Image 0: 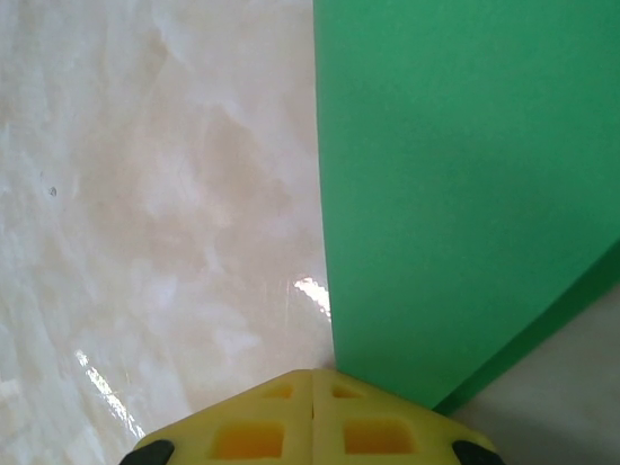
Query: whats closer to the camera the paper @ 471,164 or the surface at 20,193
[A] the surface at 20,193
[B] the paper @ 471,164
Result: [B]
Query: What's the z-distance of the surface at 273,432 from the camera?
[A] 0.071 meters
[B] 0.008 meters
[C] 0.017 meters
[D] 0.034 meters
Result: [A]
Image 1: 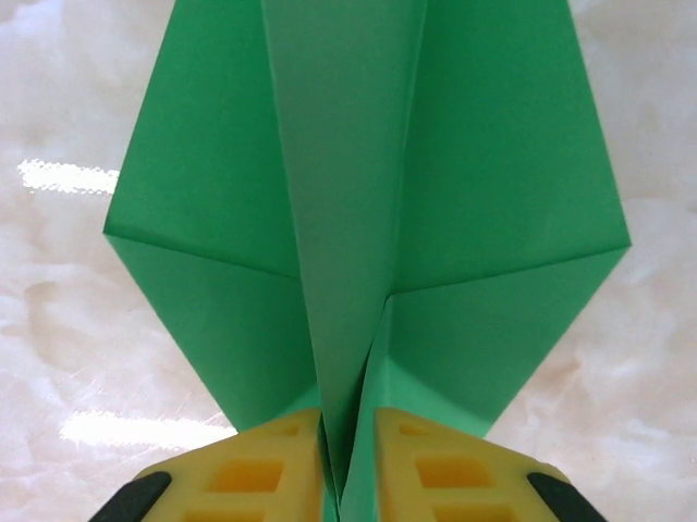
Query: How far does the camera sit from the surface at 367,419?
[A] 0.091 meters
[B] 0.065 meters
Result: [A]
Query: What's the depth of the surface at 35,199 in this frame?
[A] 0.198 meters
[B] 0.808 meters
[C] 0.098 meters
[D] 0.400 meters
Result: [C]
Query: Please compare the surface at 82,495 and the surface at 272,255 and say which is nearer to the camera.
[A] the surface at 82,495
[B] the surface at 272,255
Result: [B]
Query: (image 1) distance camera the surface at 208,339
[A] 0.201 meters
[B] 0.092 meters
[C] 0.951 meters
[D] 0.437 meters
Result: [B]
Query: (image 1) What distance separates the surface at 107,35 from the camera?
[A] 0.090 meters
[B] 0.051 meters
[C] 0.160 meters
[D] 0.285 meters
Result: [A]
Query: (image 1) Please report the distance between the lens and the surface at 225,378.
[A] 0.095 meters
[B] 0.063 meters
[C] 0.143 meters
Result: [A]
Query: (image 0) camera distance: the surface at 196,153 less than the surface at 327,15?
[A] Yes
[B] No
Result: [B]
